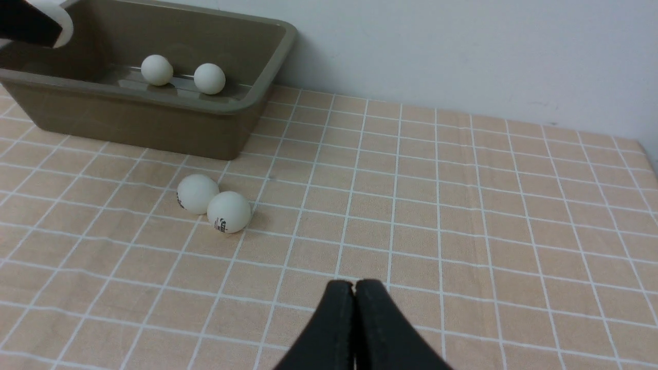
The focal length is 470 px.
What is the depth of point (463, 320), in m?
0.400
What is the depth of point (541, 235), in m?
0.481
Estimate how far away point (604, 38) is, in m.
0.550
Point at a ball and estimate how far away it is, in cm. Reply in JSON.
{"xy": [197, 190], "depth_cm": 44.9}
